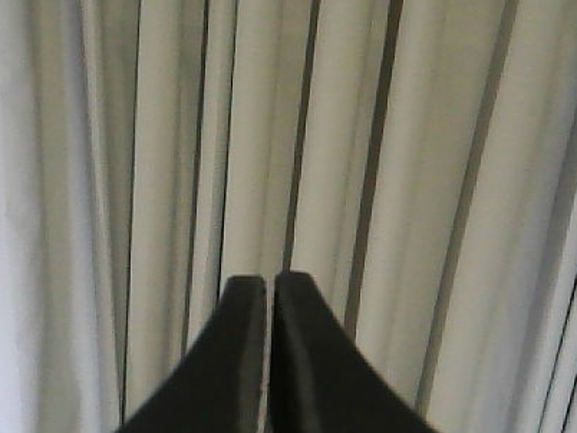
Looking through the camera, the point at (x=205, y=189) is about 102 cm away.
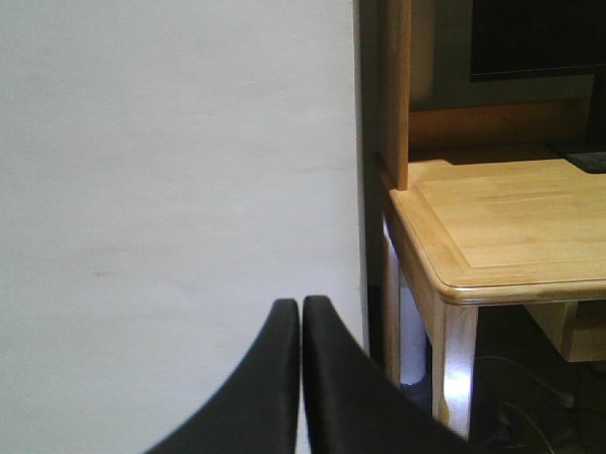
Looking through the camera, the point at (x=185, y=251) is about 85 cm away.
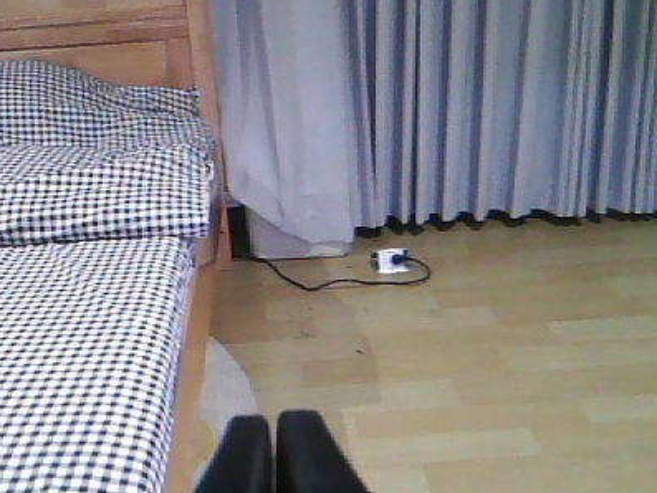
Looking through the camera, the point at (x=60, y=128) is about 213 cm away.
